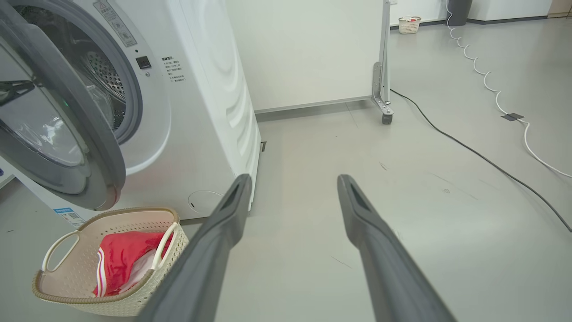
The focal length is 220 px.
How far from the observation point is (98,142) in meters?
0.32

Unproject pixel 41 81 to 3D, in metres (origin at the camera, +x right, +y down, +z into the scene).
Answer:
(-0.301, -0.120, 0.255)

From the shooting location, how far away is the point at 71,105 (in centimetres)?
27.9

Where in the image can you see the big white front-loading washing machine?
[209, 112]

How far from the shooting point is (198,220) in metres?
0.69

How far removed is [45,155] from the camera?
1.509ft

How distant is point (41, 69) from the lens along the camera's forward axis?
0.814 feet

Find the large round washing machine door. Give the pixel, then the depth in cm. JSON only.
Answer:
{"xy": [100, 134], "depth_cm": 31.7}

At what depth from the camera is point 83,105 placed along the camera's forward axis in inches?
11.36

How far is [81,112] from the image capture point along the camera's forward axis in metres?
0.29

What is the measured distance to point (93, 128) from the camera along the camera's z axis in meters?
0.31
